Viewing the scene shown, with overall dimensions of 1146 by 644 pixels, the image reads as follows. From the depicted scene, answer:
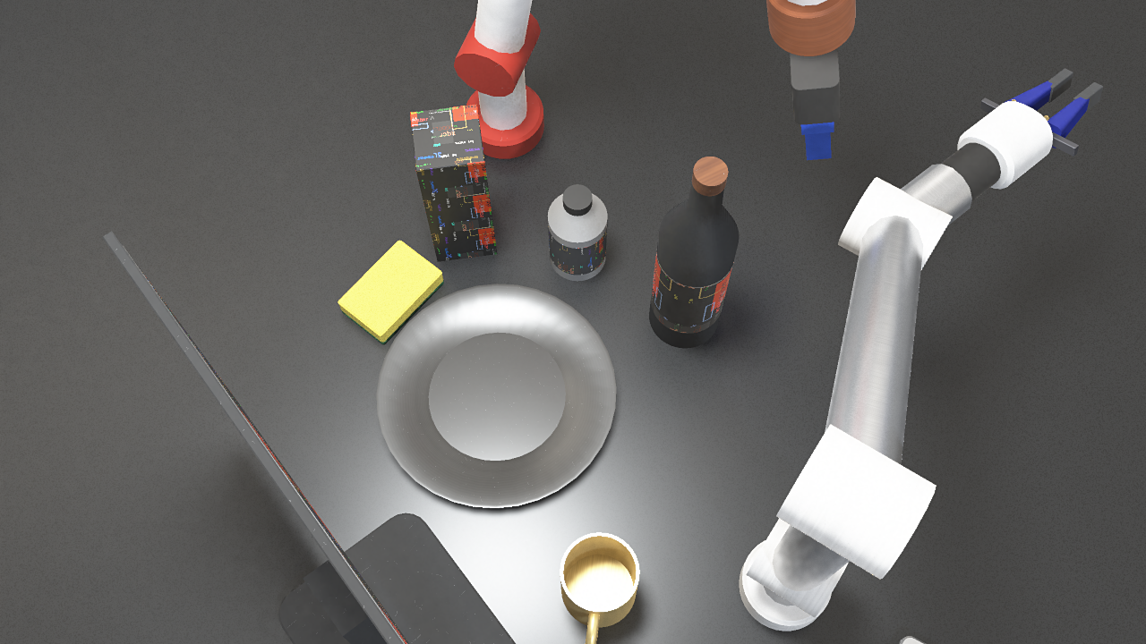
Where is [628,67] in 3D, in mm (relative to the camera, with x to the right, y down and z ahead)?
(67, -306, 1455)

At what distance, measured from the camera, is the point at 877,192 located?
101.6 centimetres

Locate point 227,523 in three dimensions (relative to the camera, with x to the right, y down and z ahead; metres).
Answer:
(-0.350, 0.205, 1.227)

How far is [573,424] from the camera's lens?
1.259 meters

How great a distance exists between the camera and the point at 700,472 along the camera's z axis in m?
1.246

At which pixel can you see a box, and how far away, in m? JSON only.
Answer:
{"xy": [454, 182], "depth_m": 1.200}

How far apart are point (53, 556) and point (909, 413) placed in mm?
887

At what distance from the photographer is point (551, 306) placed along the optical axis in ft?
4.297

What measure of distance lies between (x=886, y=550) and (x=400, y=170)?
84.9 cm

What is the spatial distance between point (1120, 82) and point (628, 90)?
58.7 centimetres

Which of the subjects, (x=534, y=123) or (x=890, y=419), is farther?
(x=534, y=123)

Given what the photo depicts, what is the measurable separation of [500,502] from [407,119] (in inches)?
19.07

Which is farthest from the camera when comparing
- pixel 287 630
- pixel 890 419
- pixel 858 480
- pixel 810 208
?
pixel 810 208

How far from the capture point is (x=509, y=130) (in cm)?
137.8

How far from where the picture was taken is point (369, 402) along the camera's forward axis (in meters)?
1.280

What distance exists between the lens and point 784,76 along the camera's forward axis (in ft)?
4.752

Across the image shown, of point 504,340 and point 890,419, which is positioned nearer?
point 890,419

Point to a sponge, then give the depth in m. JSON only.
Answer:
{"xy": [391, 292], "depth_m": 1.303}

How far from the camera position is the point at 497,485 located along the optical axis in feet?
4.035
